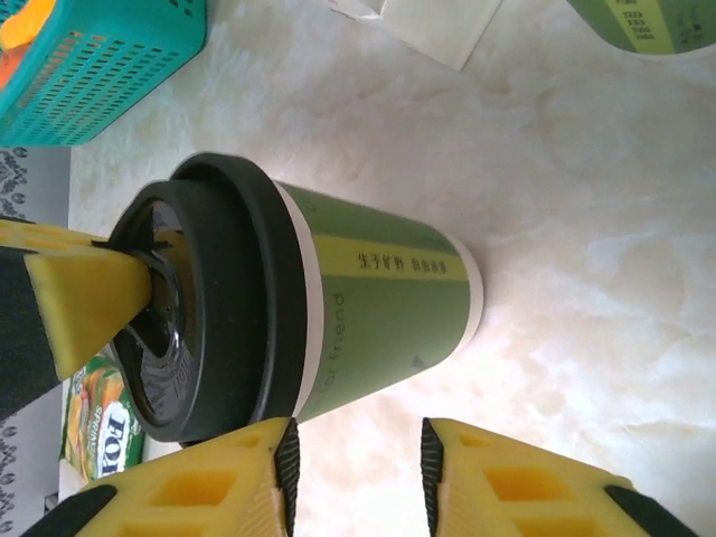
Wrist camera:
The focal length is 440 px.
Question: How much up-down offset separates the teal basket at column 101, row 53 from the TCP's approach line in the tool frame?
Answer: Estimate: 7.9 cm up.

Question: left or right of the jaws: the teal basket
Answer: The answer is left.

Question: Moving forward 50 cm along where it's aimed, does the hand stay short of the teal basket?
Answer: No.

